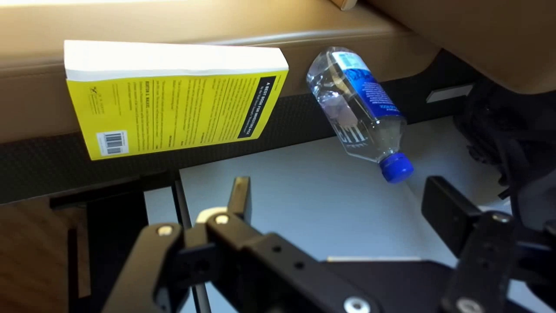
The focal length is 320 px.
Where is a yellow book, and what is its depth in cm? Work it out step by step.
Pixel: (167, 97)
Endpoints: (72, 99), (273, 106)
Apparent span = sqrt((273 - 72)**2 + (106 - 99)**2) = 201 px
Real span ~ 20.5 cm
Distance = focal length * real span / apparent span = 320 * 20.5 / 201 = 32.6 cm
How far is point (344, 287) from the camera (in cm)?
7.4
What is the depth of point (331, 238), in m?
1.466
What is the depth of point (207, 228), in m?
0.111
